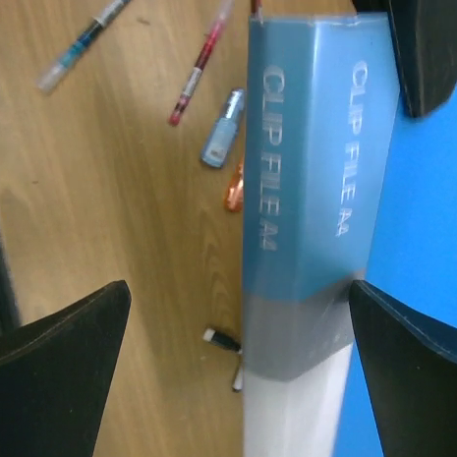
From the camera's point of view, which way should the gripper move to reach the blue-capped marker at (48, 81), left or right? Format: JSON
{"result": "left"}
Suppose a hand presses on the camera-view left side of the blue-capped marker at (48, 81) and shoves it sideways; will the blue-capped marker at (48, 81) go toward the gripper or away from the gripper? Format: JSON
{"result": "toward the gripper"}
